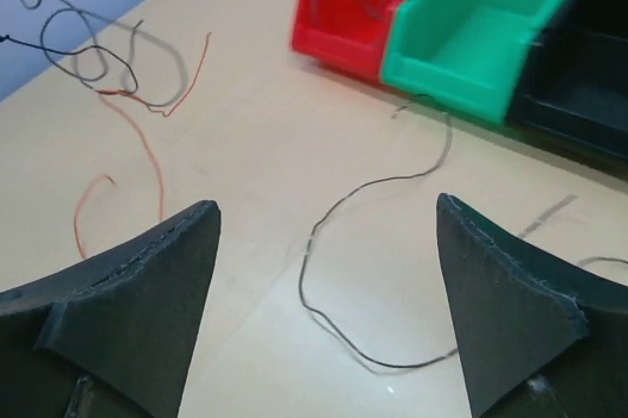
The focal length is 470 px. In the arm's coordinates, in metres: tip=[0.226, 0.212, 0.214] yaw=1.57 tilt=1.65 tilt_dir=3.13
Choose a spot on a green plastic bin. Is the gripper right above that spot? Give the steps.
Green plastic bin: pixel (464, 31)
Going straight down, the gripper lands at: (405, 400)
Offset right in the image ≈ 0.098 m
Offset up in the image ≈ 0.345 m
Image right, in the arm's axes = (cos(yaw), sin(yaw)) = (cos(1.57), sin(1.57)) = (0.001, 1.000)
Image up, in the arm's axes = (-sin(yaw), cos(yaw)) = (-1.000, 0.001)
Move = offset right × image right + offset up × image up = 0.098 × (0.001, 1.000) + 0.345 × (-1.000, 0.001) = (-0.345, 0.098) m
New position = tip + move = (0.226, 0.212) + (-0.345, 0.098) = (-0.119, 0.310) m
Distance to move = √((-0.345)² + 0.098²) = 0.359 m
Lined up (within 0.02 m)? 0.359 ≥ 0.02, so no
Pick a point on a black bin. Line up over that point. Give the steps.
Black bin: pixel (620, 79)
Going straight down, the gripper lands at: (405, 400)
Offset right in the image ≈ 0.215 m
Offset up in the image ≈ 0.240 m
Image right, in the arm's axes = (cos(yaw), sin(yaw)) = (cos(1.57), sin(1.57)) = (0.001, 1.000)
Image up, in the arm's axes = (-sin(yaw), cos(yaw)) = (-1.000, 0.001)
Move = offset right × image right + offset up × image up = 0.215 × (0.001, 1.000) + 0.240 × (-1.000, 0.001) = (-0.240, 0.215) m
New position = tip + move = (0.226, 0.212) + (-0.240, 0.215) = (-0.014, 0.427) m
Distance to move = √((-0.240)² + 0.215²) = 0.322 m
Lined up to begin with (within 0.02 m)? 0.322 ≥ 0.02, so no
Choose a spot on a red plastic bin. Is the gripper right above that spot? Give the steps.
Red plastic bin: pixel (349, 0)
Going straight down, the gripper lands at: (405, 400)
Offset right in the image ≈ -0.018 m
Offset up in the image ≈ 0.399 m
Image right, in the arm's axes = (cos(yaw), sin(yaw)) = (cos(1.57), sin(1.57)) = (0.001, 1.000)
Image up, in the arm's axes = (-sin(yaw), cos(yaw)) = (-1.000, 0.001)
Move = offset right × image right + offset up × image up = -0.018 × (0.001, 1.000) + 0.399 × (-1.000, 0.001) = (-0.399, -0.018) m
New position = tip + move = (0.226, 0.212) + (-0.399, -0.018) = (-0.173, 0.194) m
Distance to move = √((-0.399)² + (-0.018)²) = 0.399 m
Lined up (within 0.02 m)? 0.399 ≥ 0.02, so no
